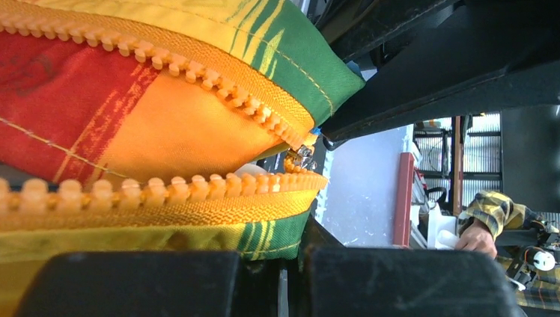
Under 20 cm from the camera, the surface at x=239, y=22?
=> Yep.
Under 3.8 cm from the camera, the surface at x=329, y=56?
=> Nope.
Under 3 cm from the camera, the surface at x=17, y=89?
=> Nope.
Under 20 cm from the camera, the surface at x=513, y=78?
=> Yep.
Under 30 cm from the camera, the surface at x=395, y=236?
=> Nope.
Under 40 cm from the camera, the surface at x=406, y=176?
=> Nope.
